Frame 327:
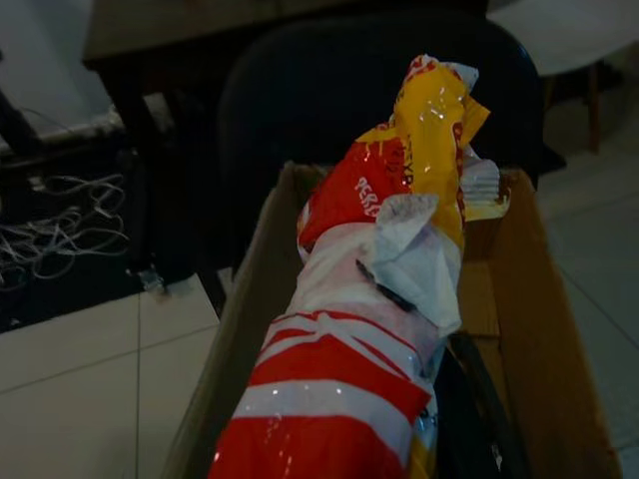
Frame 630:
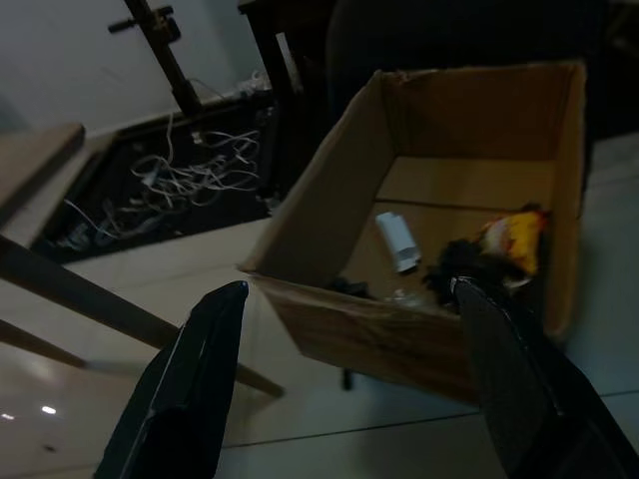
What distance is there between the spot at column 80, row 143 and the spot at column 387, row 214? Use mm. ~436 mm
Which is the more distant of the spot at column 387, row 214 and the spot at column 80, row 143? the spot at column 387, row 214
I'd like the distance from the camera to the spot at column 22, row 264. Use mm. ~487 mm
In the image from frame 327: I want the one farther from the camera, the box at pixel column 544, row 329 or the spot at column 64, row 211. the spot at column 64, row 211
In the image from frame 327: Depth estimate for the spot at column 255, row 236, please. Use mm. ~436 mm
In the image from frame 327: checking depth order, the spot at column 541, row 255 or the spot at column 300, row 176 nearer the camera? the spot at column 541, row 255
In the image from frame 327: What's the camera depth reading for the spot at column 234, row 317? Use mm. ~373 mm
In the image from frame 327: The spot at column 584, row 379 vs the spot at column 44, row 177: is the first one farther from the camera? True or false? false
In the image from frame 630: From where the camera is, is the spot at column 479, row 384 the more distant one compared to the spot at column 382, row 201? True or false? false
